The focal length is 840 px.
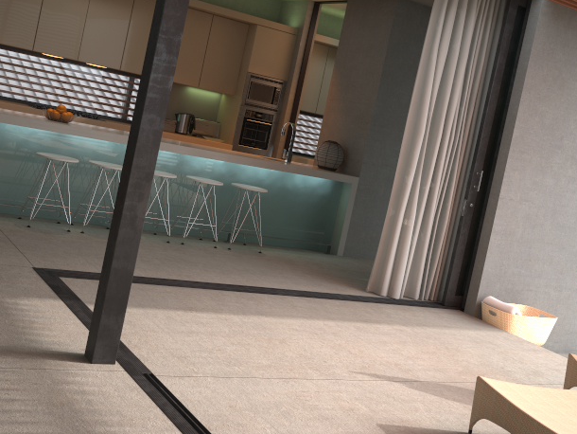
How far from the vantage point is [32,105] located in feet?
32.3

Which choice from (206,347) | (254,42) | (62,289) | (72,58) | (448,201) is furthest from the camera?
(254,42)

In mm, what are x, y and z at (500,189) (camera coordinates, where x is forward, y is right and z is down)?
(7449, 1900, -243)

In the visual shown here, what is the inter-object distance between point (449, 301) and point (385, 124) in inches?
97.5

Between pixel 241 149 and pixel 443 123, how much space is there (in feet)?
12.9

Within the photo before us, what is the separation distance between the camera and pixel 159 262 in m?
6.91

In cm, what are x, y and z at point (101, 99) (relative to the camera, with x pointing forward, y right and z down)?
(1055, -237, -148)

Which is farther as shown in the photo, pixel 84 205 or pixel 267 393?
pixel 84 205

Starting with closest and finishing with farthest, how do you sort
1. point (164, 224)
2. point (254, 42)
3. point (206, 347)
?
point (206, 347), point (164, 224), point (254, 42)

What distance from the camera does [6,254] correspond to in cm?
607

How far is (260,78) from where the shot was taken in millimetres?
10736

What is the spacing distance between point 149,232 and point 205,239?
0.61 m

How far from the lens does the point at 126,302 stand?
417cm

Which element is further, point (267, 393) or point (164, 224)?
point (164, 224)

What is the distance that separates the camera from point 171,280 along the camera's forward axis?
6361 mm

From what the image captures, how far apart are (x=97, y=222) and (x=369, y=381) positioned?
4.04 metres

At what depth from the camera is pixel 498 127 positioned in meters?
7.59

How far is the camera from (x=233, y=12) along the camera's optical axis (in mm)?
10353

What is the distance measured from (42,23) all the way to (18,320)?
227 inches

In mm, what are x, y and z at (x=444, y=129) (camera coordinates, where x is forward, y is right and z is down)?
(7488, 1406, -791)

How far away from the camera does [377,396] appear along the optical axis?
15.3 ft

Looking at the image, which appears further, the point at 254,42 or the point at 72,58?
the point at 254,42

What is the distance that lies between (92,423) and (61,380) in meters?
0.47
